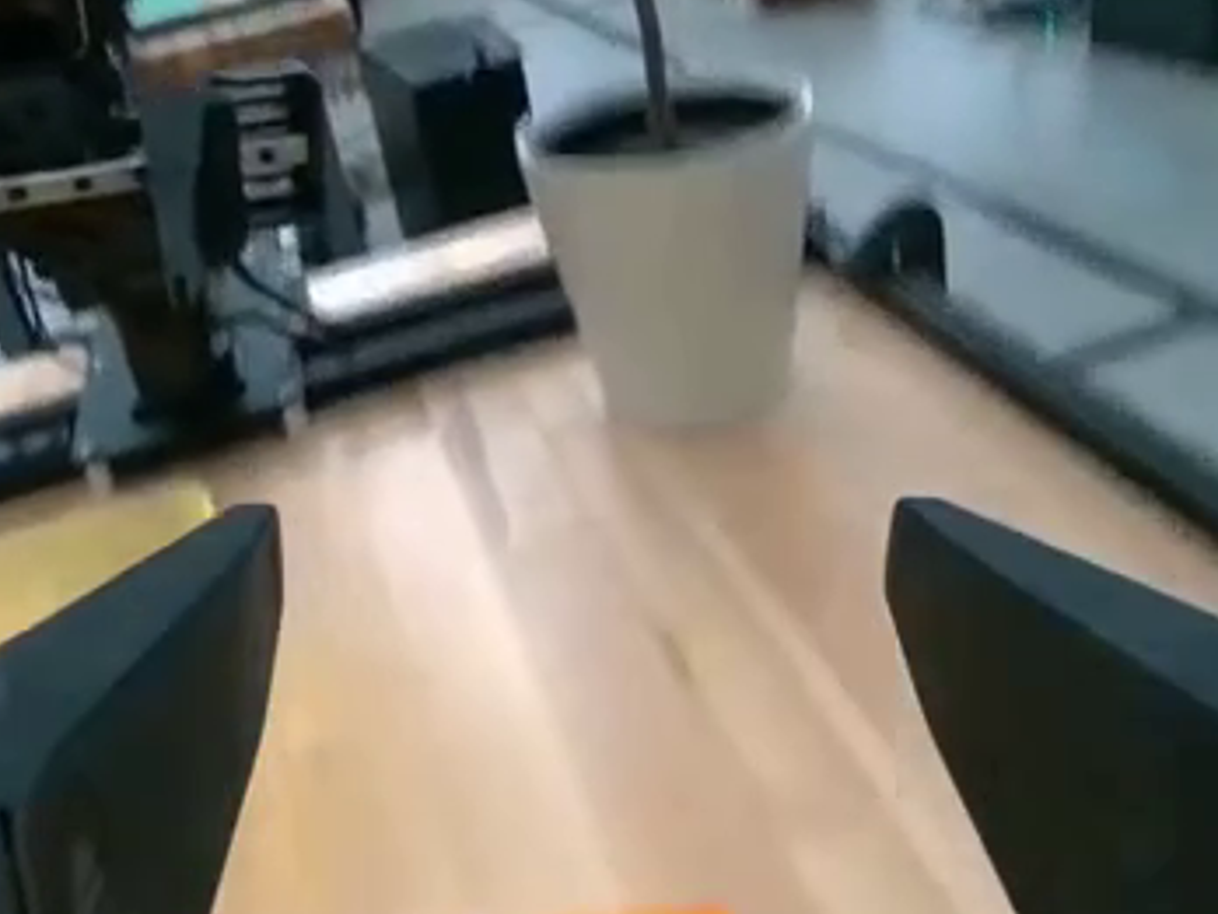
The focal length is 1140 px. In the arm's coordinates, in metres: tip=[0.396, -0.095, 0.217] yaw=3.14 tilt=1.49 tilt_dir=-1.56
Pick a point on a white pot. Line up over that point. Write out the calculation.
White pot: at (677, 257)
Going straight down, the gripper lands: below the picture
Offset right in the picture ≈ 0.042 m
Offset up in the picture ≈ 0.363 m
Picture right, in the arm's axes = (cos(yaw), sin(yaw)) = (cos(3.14), sin(3.14)) = (-1.000, 0.002)
Picture up, in the arm's axes = (-sin(yaw), cos(yaw)) = (-0.002, -1.000)
Move = offset right × picture right + offset up × picture up = 0.042 × (-1.000, 0.002) + 0.363 × (-0.002, -1.000) = (-0.043, -0.363) m
Target = tip + move = (0.396, -0.095) + (-0.043, -0.363) = (0.353, -0.458) m
Distance to move = √((-0.043)² + (-0.363)²) = 0.366 m
Lined up to begin with (within 0.02 m)? 0.366 ≥ 0.02, so no
